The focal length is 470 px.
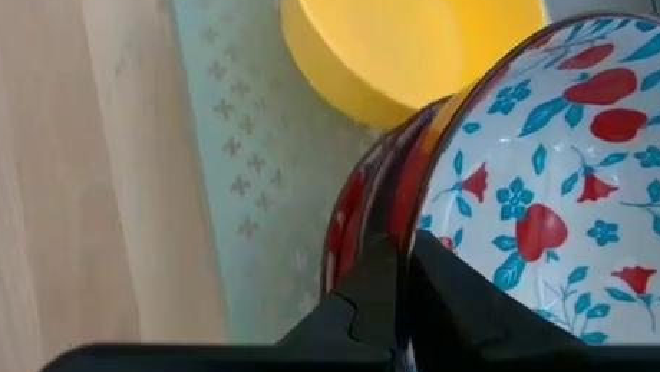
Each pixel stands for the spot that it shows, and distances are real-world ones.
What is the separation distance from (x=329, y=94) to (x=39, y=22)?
0.23 metres

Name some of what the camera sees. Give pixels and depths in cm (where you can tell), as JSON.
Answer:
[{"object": "floral bowl", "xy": [591, 183], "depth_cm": 15.7}, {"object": "pale green mesh rack", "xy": [234, 125]}]

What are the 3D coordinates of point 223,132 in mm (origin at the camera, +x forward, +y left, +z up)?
(192, 43, 22)

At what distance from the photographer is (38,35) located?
11.84 inches

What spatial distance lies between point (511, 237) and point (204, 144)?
120 millimetres

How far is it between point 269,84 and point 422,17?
8.4 centimetres

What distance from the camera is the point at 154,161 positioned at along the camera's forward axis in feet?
1.01

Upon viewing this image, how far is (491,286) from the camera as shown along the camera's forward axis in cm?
7.6

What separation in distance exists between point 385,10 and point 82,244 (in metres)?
0.22

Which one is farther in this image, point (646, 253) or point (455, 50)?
point (455, 50)

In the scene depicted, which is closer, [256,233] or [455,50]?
[256,233]

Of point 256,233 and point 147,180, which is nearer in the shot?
point 256,233

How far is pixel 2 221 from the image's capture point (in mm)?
269

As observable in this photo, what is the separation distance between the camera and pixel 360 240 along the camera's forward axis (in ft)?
0.37

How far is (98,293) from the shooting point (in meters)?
0.28

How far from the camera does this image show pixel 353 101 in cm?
18.2

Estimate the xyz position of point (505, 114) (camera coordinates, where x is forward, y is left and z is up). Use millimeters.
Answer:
(140, -54, 22)

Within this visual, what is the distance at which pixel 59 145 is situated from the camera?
29.0cm
